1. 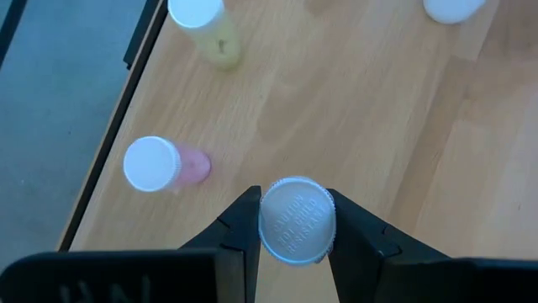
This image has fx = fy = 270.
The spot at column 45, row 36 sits 119.2 centimetres from the camera.
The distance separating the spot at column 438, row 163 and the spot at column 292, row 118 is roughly 12.9 centimetres.
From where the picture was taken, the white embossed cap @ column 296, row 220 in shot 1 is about 8.8 centimetres away.
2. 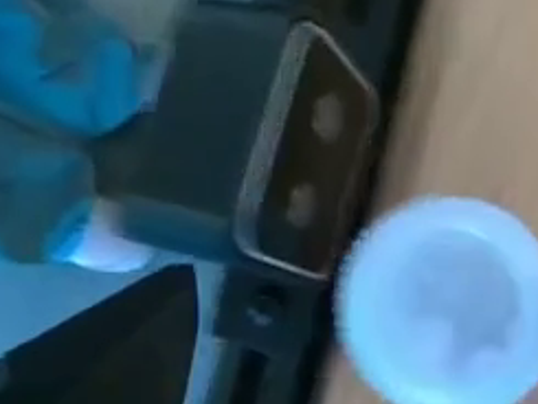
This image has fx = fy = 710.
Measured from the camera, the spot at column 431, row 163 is 16.7 centimetres away.
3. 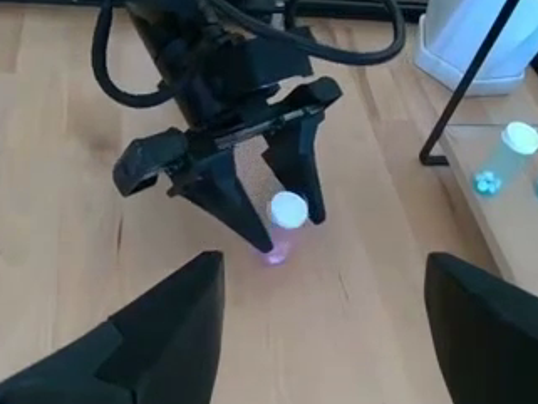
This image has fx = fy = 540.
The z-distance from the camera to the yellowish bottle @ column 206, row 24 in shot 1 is 13.1 centimetres.
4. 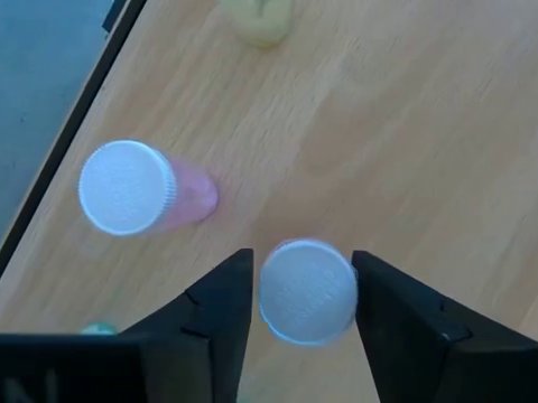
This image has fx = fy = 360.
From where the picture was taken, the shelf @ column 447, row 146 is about 14.6 centimetres away.
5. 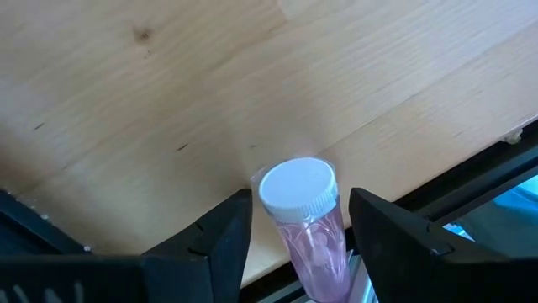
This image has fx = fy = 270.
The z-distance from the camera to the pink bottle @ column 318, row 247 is 10.9 centimetres.
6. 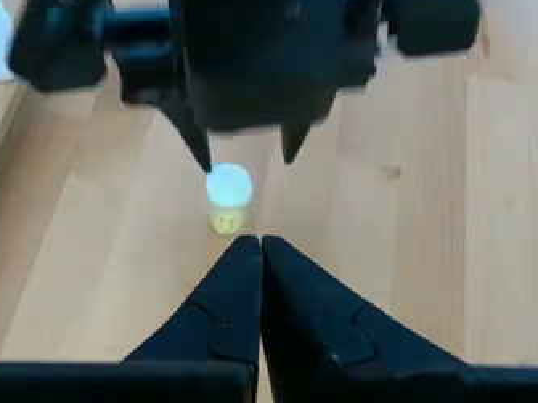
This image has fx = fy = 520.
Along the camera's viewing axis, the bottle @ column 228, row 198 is 30.0 centimetres out.
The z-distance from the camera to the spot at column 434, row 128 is 40.6 centimetres.
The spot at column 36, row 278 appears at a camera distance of 33.1 centimetres.
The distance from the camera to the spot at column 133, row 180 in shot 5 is 9.7 centimetres.
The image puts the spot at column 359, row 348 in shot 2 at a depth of 10.2 centimetres.
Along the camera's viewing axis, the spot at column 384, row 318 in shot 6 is 7.2 centimetres out.
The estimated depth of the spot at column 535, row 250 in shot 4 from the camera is 14.3 centimetres.
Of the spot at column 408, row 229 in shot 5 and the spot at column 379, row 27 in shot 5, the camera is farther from the spot at column 379, row 27 in shot 5.
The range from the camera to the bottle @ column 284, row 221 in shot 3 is 37.2 centimetres.
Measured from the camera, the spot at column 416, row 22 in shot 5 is 9.2 centimetres away.
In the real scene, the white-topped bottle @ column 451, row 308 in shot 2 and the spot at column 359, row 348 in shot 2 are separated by 1.4 centimetres, point to point.
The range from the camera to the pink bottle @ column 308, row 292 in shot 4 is 9.0 centimetres.
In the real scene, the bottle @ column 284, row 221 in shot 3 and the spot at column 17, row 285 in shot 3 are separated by 18.7 centimetres, point to point.
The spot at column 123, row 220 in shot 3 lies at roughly 41.7 centimetres from the camera.
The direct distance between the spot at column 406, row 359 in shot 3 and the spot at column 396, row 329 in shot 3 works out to 2.3 centimetres.
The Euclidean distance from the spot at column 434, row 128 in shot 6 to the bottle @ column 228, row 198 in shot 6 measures 18.9 centimetres.
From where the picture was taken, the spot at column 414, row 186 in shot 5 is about 12.5 centimetres away.
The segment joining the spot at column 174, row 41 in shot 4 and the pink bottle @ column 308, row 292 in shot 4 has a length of 12.7 centimetres.
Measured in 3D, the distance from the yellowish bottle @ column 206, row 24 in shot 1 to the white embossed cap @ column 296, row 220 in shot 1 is 10.3 centimetres.
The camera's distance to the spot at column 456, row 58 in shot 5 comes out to 10.1 centimetres.
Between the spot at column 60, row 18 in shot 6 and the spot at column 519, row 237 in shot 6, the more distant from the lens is the spot at column 519, row 237 in shot 6.
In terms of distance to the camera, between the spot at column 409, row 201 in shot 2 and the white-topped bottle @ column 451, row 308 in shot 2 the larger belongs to the spot at column 409, row 201 in shot 2.
